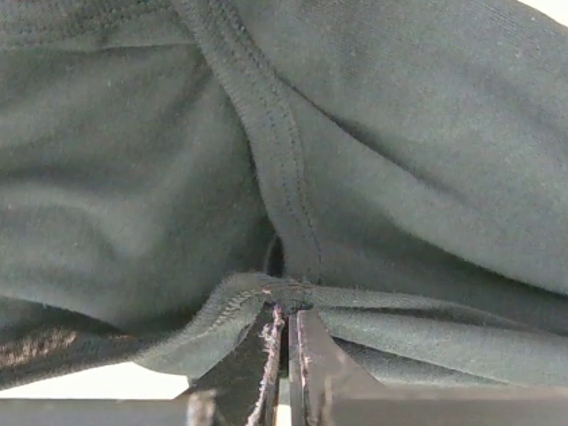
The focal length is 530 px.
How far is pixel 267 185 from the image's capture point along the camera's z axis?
17.9 centimetres

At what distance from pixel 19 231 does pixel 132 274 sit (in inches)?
1.50

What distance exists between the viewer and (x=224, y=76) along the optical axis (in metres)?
0.161

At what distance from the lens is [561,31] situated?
171mm

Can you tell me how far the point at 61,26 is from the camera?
0.493 ft

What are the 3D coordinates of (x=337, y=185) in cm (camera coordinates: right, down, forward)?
(1.9, -0.9, 18.4)

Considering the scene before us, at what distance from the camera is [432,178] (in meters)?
0.183

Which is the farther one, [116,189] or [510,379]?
[510,379]

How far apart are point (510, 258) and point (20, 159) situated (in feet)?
0.573

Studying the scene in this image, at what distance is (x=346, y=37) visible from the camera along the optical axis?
163 mm

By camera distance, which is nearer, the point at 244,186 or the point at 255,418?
the point at 255,418

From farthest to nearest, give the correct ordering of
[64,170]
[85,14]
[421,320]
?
[421,320]
[64,170]
[85,14]

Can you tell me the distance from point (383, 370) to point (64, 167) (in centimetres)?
13.5

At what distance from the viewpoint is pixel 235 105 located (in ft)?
0.544

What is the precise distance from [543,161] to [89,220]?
0.154 meters

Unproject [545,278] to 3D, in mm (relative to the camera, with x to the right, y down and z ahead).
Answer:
(102, 26, 202)

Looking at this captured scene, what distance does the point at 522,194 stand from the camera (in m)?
0.185

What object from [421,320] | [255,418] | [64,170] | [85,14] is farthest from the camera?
[421,320]

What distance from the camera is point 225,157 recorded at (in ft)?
0.585

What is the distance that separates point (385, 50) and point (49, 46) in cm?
9.8

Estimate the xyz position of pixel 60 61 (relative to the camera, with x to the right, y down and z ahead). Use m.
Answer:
(-0.067, -0.045, 0.162)

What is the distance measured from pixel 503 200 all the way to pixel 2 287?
6.78 inches

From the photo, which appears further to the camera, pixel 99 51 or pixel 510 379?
pixel 510 379
